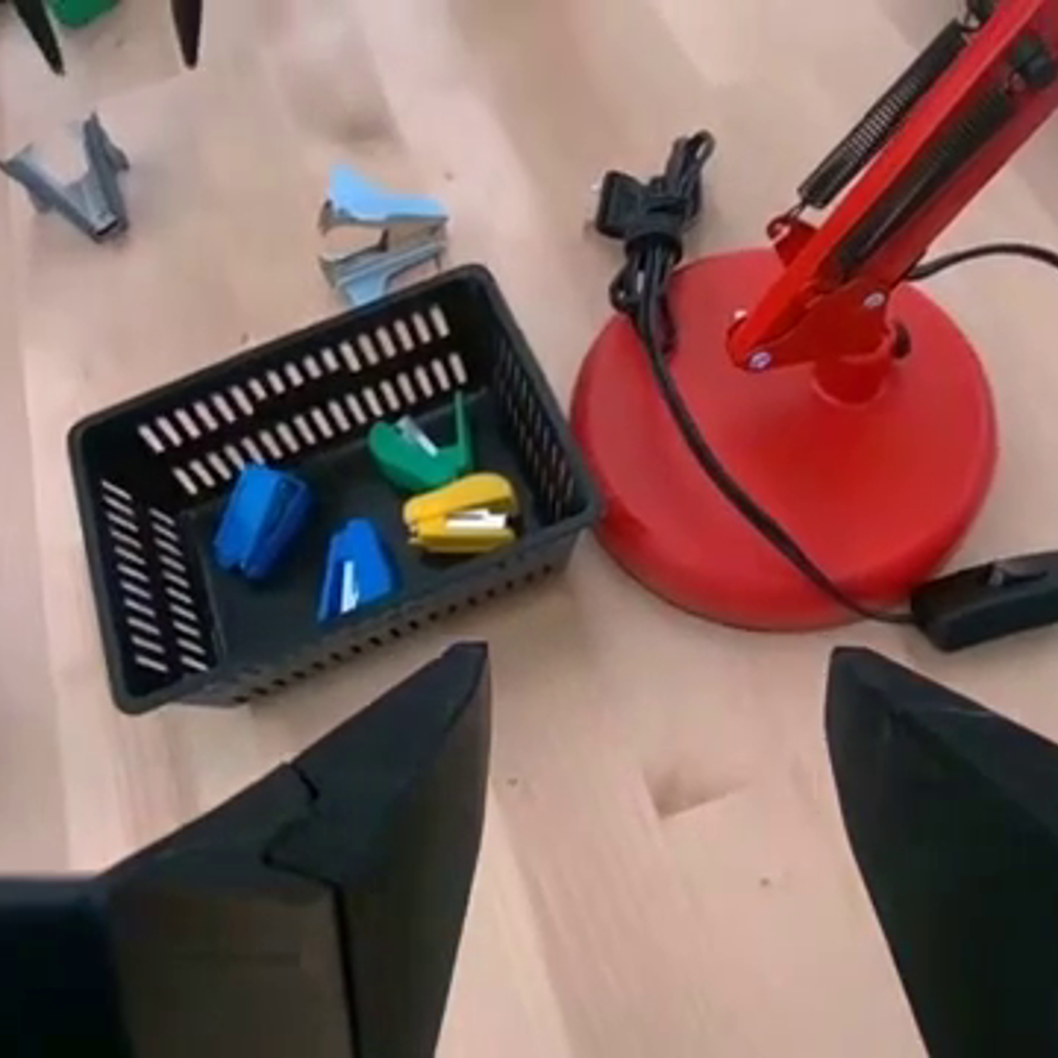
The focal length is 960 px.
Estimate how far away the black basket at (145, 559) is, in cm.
30.1
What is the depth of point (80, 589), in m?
0.359
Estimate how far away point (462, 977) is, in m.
0.283
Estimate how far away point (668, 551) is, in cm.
31.3
